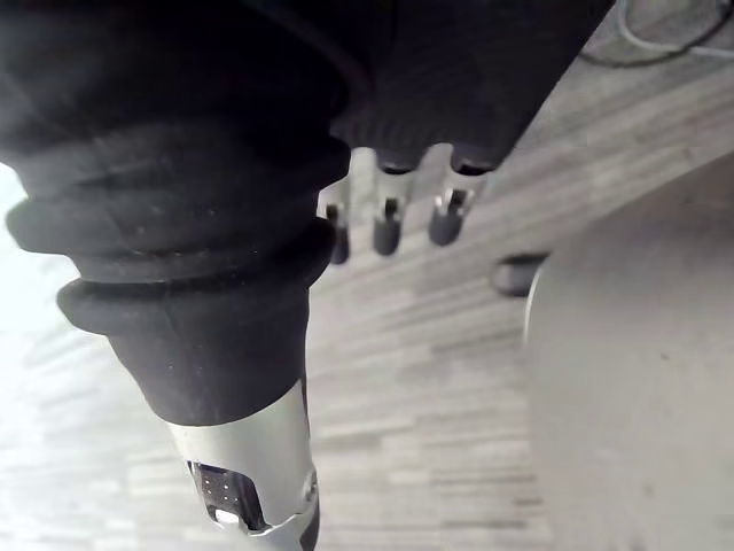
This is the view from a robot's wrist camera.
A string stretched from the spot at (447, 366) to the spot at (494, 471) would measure 7.1 in.
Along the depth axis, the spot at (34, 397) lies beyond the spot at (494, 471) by 27.1 in.
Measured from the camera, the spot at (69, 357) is 45.0 in away.
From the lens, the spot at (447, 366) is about 23.6 in away.
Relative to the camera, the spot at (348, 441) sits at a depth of 26.8 in.
